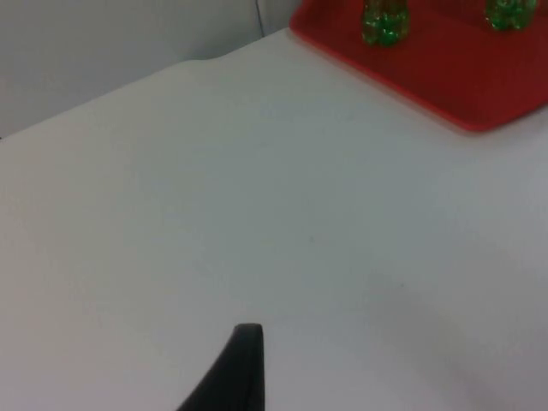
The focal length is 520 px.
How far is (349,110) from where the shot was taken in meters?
0.623

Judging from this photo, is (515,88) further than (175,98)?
No

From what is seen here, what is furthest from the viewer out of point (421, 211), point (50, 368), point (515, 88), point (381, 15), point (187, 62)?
point (187, 62)

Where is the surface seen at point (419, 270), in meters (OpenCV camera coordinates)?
(0.125, 0.049, 0.464)

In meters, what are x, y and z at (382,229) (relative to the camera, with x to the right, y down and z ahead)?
(0.100, 0.013, 0.500)

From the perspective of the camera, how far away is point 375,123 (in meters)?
0.599

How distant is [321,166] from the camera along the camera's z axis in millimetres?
568

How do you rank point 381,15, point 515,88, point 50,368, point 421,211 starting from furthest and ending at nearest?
point 381,15
point 515,88
point 421,211
point 50,368

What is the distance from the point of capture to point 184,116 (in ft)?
2.186

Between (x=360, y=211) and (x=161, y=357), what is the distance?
0.757 ft

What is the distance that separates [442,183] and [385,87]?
16.8cm

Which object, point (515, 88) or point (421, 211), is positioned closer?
point (421, 211)

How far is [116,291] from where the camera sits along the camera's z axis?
19.76 inches

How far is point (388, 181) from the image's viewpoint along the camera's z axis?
0.539m

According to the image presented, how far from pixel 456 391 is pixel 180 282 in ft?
0.841

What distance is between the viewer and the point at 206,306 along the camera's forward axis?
0.474 meters

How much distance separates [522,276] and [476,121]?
19.7 cm

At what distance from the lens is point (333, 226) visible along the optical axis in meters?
0.512

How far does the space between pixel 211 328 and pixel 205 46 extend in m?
0.455

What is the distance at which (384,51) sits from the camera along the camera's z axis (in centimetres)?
68.1

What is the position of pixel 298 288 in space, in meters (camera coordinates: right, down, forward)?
(0.019, 0.067, 0.471)

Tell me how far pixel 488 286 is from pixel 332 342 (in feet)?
0.458

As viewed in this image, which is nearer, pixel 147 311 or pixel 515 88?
pixel 147 311
